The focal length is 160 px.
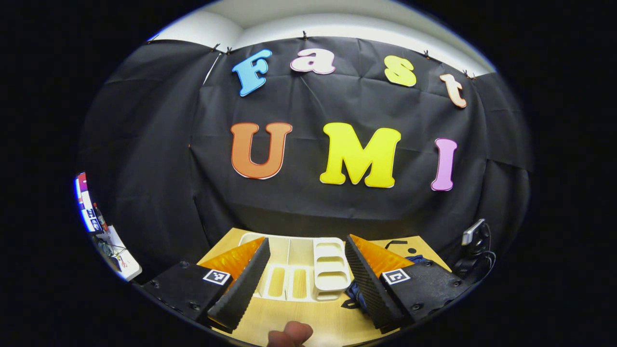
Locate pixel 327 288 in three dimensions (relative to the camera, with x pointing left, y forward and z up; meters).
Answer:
(-0.049, 0.291, -0.333)

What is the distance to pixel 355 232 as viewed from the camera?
0.69m

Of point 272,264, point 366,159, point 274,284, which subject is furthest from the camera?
point 366,159

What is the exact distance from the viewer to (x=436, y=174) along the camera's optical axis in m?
0.50

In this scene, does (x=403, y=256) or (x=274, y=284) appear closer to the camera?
(x=274, y=284)

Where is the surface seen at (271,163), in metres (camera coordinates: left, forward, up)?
(0.161, 0.658, 0.062)

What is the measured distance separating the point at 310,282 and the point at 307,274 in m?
0.04

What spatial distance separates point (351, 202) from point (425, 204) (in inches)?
14.98

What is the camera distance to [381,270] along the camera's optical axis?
2.97 inches

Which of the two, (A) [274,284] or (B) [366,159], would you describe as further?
(B) [366,159]

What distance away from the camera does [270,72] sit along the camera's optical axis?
0.58m

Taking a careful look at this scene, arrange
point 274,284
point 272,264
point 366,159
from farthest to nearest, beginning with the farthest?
point 366,159 > point 272,264 > point 274,284

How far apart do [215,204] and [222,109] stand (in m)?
0.59

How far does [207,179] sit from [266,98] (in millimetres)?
563

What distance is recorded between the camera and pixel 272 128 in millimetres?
621

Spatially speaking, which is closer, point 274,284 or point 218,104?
point 274,284

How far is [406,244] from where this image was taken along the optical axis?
2.046ft

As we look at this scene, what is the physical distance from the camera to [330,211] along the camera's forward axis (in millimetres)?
678

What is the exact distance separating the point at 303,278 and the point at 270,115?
76.8 centimetres

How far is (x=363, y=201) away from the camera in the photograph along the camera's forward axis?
0.65 metres

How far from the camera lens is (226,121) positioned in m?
0.63

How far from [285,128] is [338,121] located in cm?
22.8

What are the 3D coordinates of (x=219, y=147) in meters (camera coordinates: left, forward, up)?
(0.439, 0.656, 0.156)
